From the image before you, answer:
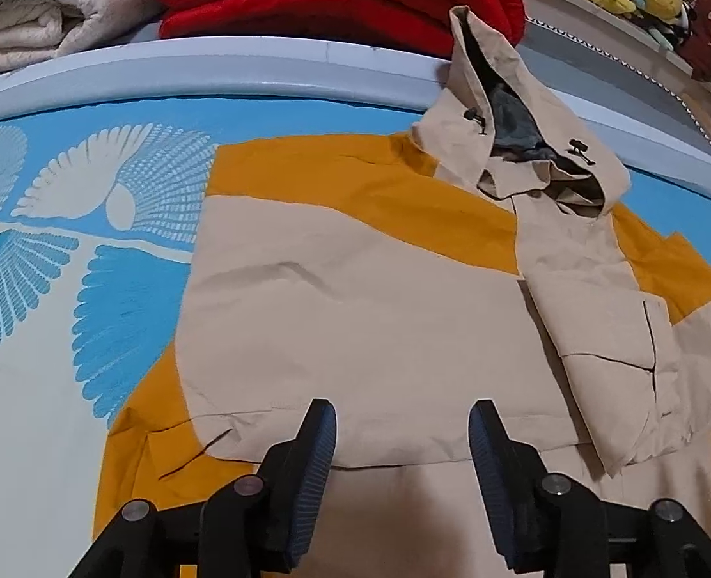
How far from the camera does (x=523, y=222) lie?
0.348 m

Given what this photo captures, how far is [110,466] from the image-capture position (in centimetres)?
19.1

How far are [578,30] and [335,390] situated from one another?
1.176m

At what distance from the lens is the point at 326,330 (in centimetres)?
25.6

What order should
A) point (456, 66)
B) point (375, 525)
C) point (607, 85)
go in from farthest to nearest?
point (607, 85), point (456, 66), point (375, 525)

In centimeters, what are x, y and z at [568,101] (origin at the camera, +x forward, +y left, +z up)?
(54.4, -35.2, 32.8)

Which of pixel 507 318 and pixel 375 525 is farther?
pixel 507 318

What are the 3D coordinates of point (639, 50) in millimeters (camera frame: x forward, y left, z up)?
(793, -821, 747)

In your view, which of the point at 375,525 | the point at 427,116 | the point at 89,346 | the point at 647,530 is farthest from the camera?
the point at 427,116

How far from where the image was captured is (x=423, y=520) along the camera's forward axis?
0.208m

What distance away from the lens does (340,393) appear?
9.35 inches

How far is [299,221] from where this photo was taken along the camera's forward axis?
28.6cm

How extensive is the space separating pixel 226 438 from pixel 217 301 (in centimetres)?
9.0

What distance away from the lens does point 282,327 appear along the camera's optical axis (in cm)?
25.0

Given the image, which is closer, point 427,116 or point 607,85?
point 427,116

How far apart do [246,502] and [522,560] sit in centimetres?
5.8

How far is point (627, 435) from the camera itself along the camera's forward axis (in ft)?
0.735

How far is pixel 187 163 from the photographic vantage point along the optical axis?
1.158 feet

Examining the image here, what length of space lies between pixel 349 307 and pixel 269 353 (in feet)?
0.209

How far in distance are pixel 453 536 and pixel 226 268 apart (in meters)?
0.233

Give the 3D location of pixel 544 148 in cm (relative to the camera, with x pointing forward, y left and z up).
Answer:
(38.3, -20.6, 16.1)

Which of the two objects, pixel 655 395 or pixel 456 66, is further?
pixel 456 66

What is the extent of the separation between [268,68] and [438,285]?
1.159 feet
